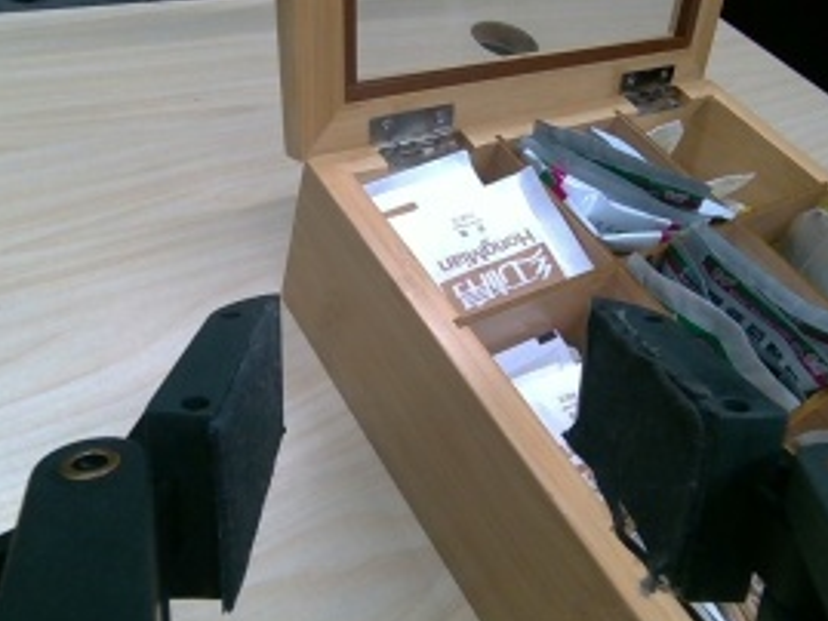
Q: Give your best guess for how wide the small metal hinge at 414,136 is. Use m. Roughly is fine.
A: 0.02
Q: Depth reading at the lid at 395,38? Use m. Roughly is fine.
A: 0.25
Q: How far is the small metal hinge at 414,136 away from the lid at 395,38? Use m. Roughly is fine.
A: 0.04
